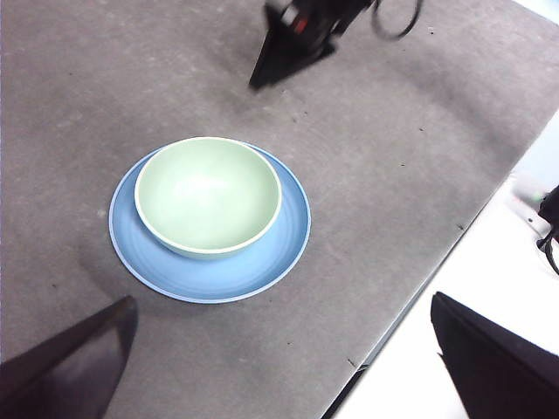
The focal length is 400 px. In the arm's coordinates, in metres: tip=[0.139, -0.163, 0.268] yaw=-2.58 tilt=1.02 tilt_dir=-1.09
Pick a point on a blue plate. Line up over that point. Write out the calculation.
Blue plate: pixel (279, 253)
Going straight down, the gripper lands: below the picture
Error right in the picture ≈ 0.022 m
Error up in the picture ≈ 0.160 m
Picture right, in the arm's axes = (cos(yaw), sin(yaw)) = (cos(-2.58), sin(-2.58)) = (-0.846, -0.533)
Picture up, in the arm's axes = (-sin(yaw), cos(yaw)) = (0.533, -0.846)
Move = error right × picture right + error up × picture up = 0.022 × (-0.846, -0.533) + 0.160 × (0.533, -0.846) = (0.067, -0.147) m
Target = tip + move = (0.139, -0.163) + (0.067, -0.147) = (0.206, -0.310) m
Distance to move = √(0.067² + (-0.147)²) = 0.162 m
Lined up before moving (within 0.02 m)? 0.162 ≥ 0.02, so no
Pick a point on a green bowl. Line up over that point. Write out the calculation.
Green bowl: pixel (208, 196)
Going straight down, the gripper lands: below the picture
Error right in the picture ≈ -0.058 m
Error up in the picture ≈ 0.223 m
Picture right, in the arm's axes = (cos(yaw), sin(yaw)) = (cos(-2.58), sin(-2.58)) = (-0.846, -0.533)
Picture up, in the arm's axes = (-sin(yaw), cos(yaw)) = (0.533, -0.846)
Move = error right × picture right + error up × picture up = -0.058 × (-0.846, -0.533) + 0.223 × (0.533, -0.846) = (0.168, -0.158) m
Target = tip + move = (0.139, -0.163) + (0.168, -0.158) = (0.307, -0.321) m
Distance to move = √(0.168² + (-0.158)²) = 0.231 m
Lined up before moving (within 0.02 m)? 0.231 ≥ 0.02, so no
